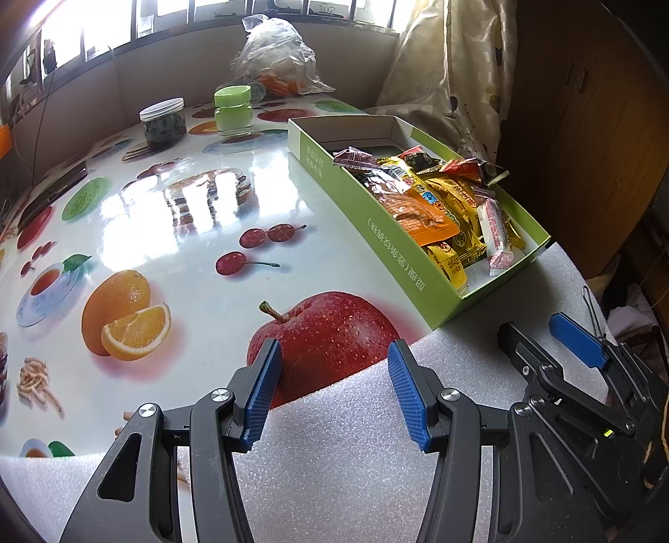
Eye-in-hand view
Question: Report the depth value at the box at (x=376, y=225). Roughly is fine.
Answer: 16 centimeters.

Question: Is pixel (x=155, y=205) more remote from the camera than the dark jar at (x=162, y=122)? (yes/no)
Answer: no

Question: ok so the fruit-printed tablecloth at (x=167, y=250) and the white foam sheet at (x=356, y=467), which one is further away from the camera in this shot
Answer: The fruit-printed tablecloth, I'd say.

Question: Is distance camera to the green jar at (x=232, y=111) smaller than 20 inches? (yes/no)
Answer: yes

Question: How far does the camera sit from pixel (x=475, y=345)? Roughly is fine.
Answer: I'd say 13 centimeters.

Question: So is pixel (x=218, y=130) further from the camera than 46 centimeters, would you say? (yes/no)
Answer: no

